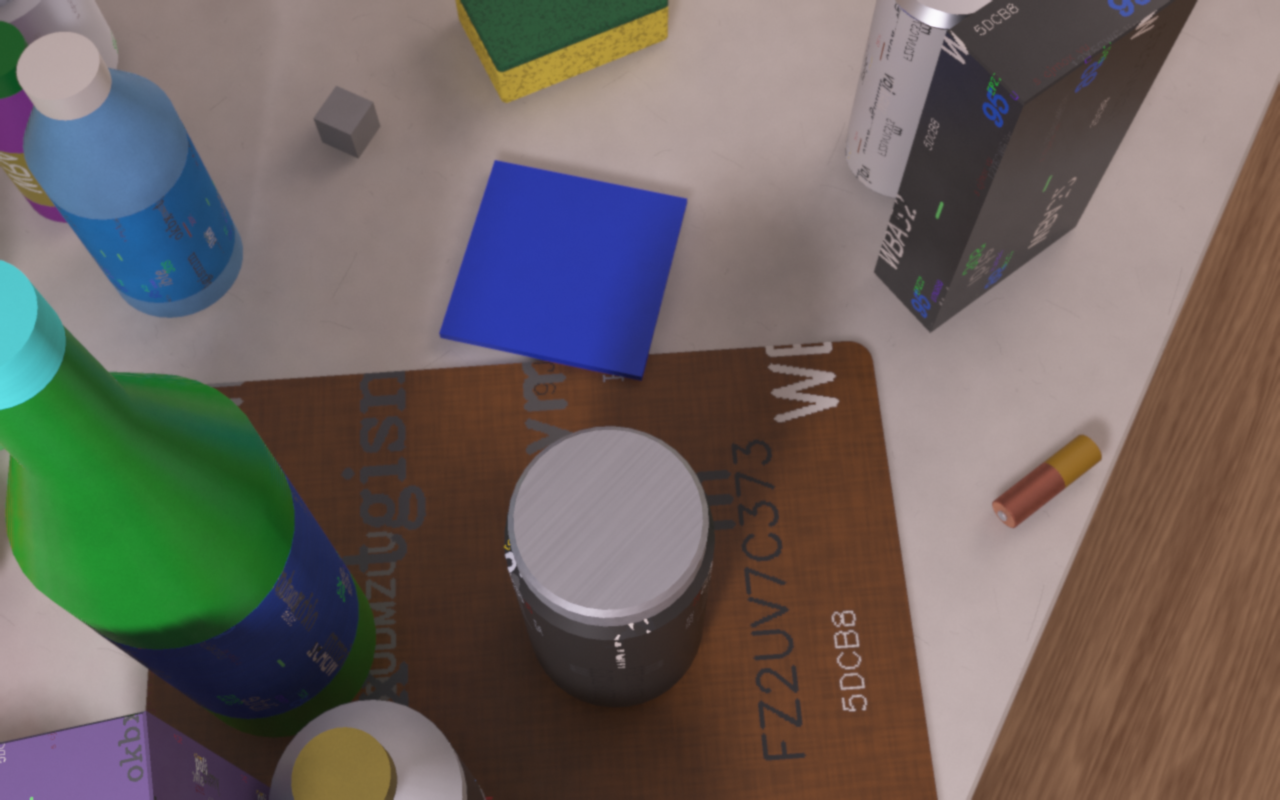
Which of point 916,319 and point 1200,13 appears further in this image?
point 1200,13

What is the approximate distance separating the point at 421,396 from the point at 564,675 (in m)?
0.154

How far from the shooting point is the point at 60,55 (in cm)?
53.7

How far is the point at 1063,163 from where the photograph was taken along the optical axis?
57.8 centimetres

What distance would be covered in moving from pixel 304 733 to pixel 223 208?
0.855 ft

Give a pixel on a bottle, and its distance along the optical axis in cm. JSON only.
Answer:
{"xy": [172, 530], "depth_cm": 39.7}

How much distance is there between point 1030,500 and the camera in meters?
0.609

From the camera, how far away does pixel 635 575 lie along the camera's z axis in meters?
0.466

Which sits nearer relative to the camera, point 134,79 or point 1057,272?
point 134,79

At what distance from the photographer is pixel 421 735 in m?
0.480

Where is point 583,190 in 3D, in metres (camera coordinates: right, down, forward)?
(-0.026, -0.097, 0.675)

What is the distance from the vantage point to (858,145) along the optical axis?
66.1 centimetres

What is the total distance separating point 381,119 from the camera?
0.700 meters

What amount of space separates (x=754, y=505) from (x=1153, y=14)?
24.8 cm

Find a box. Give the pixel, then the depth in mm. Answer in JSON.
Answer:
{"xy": [1016, 140], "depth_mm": 516}

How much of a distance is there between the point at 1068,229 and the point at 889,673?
0.737ft

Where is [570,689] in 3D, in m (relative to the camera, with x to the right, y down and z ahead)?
(-0.027, 0.113, 0.571)

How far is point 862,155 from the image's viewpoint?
0.663 meters

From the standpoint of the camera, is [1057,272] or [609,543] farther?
[1057,272]
